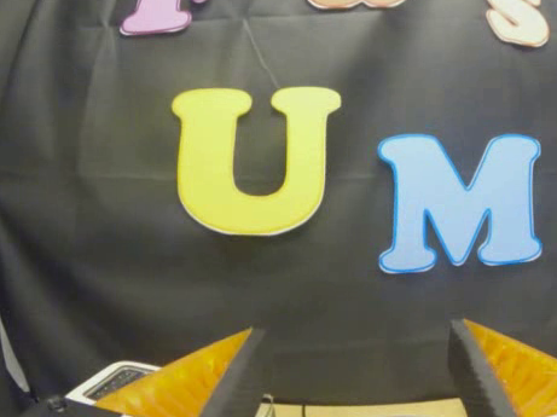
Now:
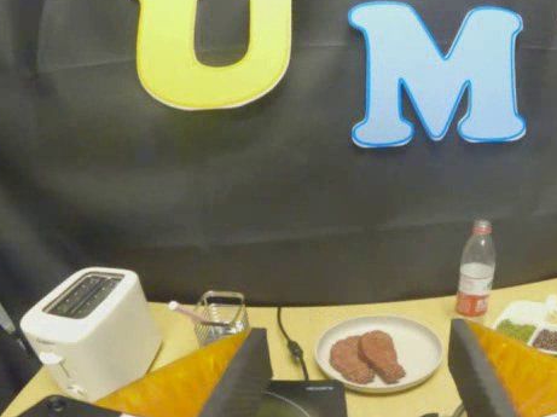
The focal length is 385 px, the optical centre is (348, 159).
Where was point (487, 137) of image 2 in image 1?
[505, 260]
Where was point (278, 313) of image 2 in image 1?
[303, 410]
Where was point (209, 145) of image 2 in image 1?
[245, 264]
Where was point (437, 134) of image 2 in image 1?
[459, 260]
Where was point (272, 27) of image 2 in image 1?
[307, 161]
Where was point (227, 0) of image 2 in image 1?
[265, 128]
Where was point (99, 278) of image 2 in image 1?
[135, 372]
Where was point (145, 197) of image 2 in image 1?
[181, 305]
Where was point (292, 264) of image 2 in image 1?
[318, 372]
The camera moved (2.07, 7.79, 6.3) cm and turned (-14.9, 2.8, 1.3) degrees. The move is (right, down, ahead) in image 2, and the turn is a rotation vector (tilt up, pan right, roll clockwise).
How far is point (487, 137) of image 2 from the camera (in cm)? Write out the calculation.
Match in image 1: (505, 260)
Lens distortion: too large to triangulate
Depth ≈ 72.7 cm
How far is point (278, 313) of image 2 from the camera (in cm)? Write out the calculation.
Match in image 1: (303, 410)
Lens distortion: too large to triangulate
Depth ≈ 69.1 cm
